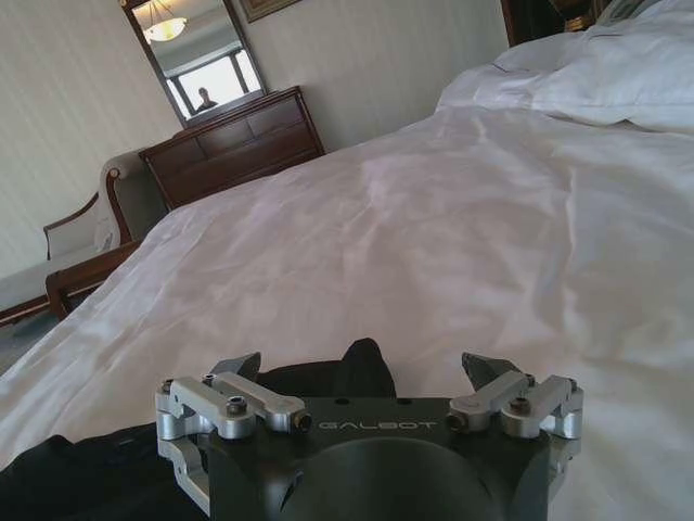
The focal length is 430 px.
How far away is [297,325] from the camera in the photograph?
455mm

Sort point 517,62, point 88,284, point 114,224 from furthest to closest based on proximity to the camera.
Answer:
point 114,224 > point 88,284 > point 517,62

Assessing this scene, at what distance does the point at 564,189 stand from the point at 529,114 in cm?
42.8

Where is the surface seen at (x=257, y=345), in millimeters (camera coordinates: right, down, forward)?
(-88, 85, 445)

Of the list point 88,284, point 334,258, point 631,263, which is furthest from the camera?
point 88,284

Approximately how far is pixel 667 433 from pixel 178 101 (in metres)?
3.464

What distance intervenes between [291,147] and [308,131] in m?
0.155

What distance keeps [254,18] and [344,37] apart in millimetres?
650

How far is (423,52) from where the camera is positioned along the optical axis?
10.322ft

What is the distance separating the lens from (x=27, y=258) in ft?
11.587

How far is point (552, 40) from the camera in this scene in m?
1.315

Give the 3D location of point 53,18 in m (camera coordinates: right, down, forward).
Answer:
(-1.994, -1.698, 2.917)

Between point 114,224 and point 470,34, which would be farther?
point 470,34

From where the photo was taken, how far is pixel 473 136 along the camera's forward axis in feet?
2.794

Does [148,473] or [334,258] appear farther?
[334,258]

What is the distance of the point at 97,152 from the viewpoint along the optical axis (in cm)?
326.4

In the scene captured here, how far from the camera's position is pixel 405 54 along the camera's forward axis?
3145 millimetres

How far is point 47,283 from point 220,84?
6.874 ft

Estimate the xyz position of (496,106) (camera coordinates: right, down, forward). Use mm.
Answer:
(380, -388, 1041)

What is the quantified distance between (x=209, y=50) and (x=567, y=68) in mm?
2853

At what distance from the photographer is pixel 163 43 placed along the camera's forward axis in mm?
2973

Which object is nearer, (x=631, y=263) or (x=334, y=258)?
(x=631, y=263)

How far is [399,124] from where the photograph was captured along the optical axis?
331.7cm
